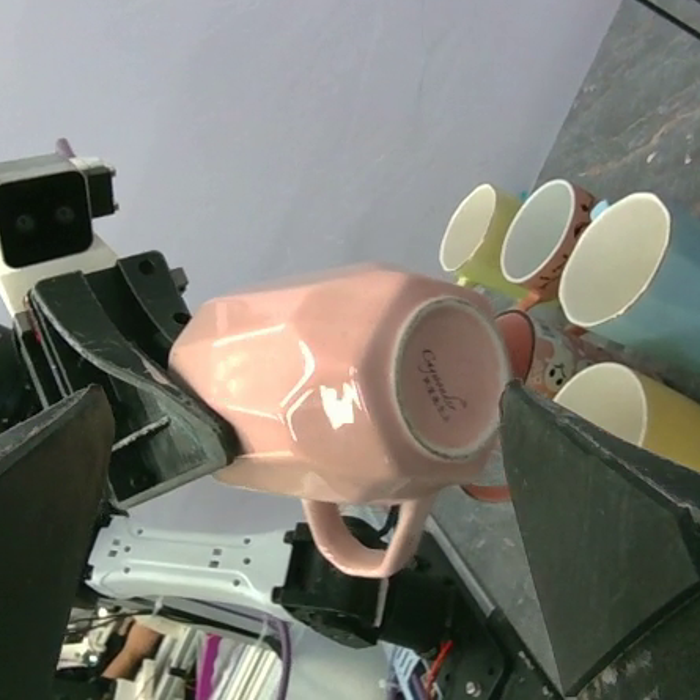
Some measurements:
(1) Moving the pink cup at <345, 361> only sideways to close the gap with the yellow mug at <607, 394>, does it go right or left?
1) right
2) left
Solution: 1
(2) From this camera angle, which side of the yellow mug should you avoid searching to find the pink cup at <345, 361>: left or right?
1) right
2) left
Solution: 1
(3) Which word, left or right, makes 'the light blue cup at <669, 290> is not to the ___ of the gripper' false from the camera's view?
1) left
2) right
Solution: 2
